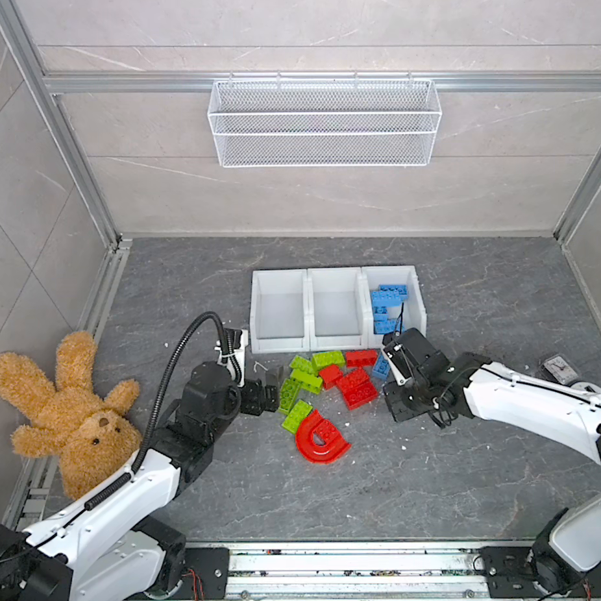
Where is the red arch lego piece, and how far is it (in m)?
(319, 440), 0.886 m
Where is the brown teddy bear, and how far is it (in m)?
(93, 435), 0.796 m
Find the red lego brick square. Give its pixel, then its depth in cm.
(330, 375), 95.2 cm
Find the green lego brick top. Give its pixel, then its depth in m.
(320, 360), 0.965 m
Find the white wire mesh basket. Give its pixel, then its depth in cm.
(322, 136), 100.7 cm
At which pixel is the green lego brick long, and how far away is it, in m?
(311, 381), 0.943 m
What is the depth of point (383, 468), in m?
0.86
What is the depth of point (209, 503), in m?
0.82
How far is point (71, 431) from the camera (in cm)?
81.8
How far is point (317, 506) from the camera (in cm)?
81.9
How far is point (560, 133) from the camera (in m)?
1.05
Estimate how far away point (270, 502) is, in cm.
82.5
